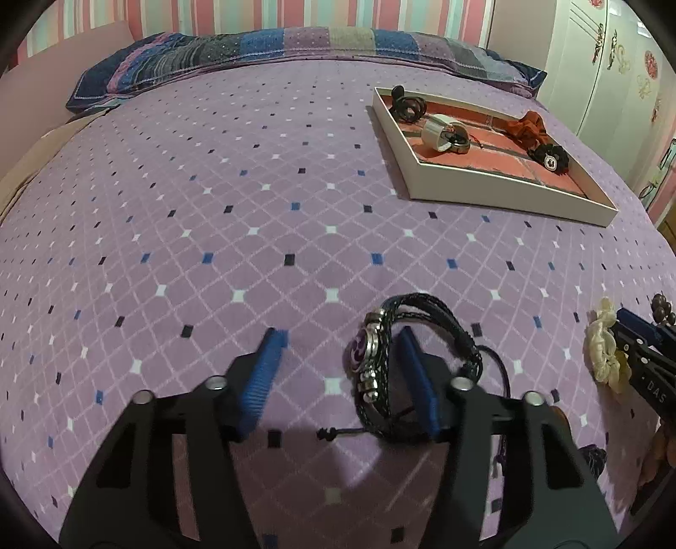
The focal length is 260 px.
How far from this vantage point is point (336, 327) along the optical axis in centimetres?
12.7

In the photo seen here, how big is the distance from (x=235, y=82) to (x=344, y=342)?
65.2 centimetres

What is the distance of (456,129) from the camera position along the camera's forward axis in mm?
240

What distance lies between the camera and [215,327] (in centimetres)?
12.2

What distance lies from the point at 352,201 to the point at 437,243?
7.0 centimetres

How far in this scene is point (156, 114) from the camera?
37.6 cm

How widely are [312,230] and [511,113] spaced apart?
2.157 ft

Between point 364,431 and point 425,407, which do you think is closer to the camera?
point 425,407

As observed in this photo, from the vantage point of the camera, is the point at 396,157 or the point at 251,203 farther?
the point at 396,157

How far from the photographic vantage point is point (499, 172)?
247 millimetres

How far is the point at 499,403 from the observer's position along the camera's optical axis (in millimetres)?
64

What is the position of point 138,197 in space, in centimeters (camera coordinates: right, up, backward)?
(-19.6, 7.1, -19.5)

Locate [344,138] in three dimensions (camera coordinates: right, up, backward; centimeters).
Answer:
(0.8, 14.2, -25.9)

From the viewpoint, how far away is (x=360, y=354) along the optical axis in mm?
106

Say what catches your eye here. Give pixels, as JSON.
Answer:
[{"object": "black braided bracelet", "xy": [384, 359]}]

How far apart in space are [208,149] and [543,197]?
0.356m

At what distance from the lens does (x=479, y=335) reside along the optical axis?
12.7cm
